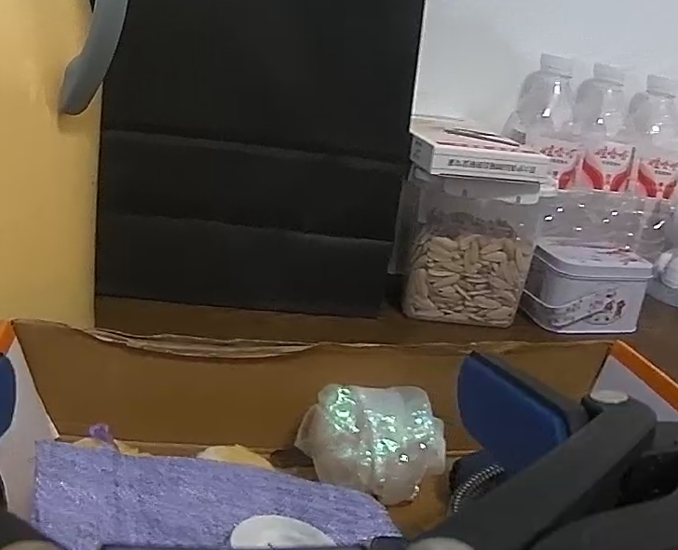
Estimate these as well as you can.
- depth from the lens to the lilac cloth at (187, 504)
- 8.6in
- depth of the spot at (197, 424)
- 13.4in
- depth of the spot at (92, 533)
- 7.3in
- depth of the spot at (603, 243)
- 24.8in
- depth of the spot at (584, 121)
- 25.3in
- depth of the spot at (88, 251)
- 16.5in
